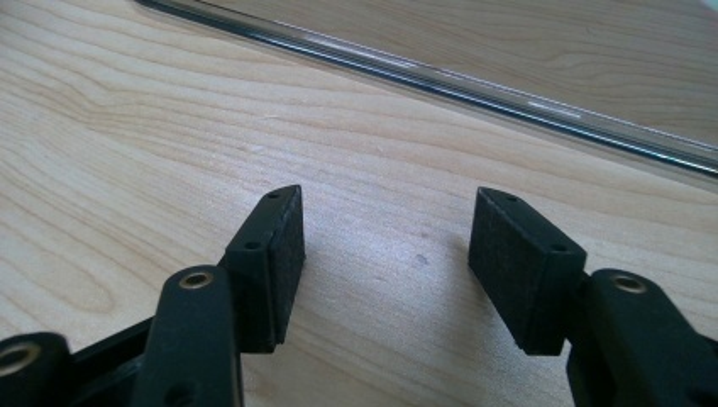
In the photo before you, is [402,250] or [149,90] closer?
[402,250]

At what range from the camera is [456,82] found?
0.140 meters

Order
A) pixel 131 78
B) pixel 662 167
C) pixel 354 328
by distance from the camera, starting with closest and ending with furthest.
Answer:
pixel 354 328 → pixel 662 167 → pixel 131 78

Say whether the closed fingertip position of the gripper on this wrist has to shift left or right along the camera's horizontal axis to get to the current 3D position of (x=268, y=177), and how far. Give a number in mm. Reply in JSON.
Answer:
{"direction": "left", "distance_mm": 38}

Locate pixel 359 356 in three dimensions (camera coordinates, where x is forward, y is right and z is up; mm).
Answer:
(94, 1, -39)

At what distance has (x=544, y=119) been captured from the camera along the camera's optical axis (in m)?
0.131

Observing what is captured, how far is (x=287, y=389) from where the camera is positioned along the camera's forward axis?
9.0 cm

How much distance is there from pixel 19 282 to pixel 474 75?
0.536 ft

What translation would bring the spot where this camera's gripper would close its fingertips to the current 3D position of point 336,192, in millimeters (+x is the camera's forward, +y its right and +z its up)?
(5, -16, 12)

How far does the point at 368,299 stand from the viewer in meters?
0.101

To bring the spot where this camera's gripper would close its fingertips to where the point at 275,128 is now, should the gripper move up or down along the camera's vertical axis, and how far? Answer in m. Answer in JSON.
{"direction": "up", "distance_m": 0.035}

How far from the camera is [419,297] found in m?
0.101

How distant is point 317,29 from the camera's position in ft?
0.512

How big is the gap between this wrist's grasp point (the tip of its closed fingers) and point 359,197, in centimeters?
1.4

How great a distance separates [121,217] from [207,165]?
3.0 cm

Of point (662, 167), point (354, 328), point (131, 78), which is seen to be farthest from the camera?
point (131, 78)

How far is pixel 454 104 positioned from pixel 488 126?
15 millimetres

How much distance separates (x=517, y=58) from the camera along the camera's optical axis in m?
0.148

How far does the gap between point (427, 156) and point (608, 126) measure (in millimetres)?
67

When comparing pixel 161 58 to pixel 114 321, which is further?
pixel 161 58

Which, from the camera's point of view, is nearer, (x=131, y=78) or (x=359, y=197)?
(x=359, y=197)

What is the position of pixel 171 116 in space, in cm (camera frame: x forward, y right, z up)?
(13.3, -6.8, 3.2)

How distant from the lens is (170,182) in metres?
0.119

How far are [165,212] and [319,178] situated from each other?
49mm

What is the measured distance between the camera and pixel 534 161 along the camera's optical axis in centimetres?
12.3

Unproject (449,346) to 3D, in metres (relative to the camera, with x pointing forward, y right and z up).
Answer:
(0.095, 0.024, -0.037)

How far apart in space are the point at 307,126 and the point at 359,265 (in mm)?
55
